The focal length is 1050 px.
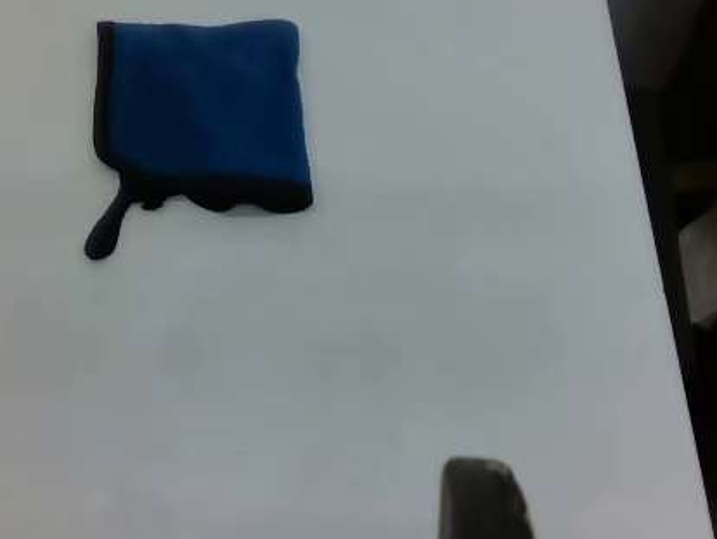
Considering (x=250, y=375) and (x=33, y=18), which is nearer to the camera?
(x=250, y=375)

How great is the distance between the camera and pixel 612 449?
1.636ft

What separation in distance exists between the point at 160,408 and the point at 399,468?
113 mm

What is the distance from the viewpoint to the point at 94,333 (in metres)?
0.501

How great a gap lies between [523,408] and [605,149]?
158 millimetres

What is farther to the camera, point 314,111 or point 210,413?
point 314,111

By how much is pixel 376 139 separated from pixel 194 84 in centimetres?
10.3

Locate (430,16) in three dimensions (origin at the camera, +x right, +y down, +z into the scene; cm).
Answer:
(4.1, -14.6, 61.0)

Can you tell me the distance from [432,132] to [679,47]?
646 mm

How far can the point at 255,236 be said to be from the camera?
53.4 centimetres

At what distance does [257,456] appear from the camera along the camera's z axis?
481 mm

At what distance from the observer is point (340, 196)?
54.9cm

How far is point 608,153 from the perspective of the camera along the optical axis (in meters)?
0.575

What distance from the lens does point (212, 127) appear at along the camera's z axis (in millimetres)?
553

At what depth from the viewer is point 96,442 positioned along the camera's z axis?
476mm

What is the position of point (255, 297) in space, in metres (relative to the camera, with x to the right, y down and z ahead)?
(-0.051, 0.014, 0.518)

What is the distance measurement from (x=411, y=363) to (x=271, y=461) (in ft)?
0.272

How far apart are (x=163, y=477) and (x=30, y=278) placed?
122mm

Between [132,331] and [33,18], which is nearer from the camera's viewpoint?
[132,331]

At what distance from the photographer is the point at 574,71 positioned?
0.599 metres

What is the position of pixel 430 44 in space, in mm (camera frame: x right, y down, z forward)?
(41, -128, 600)
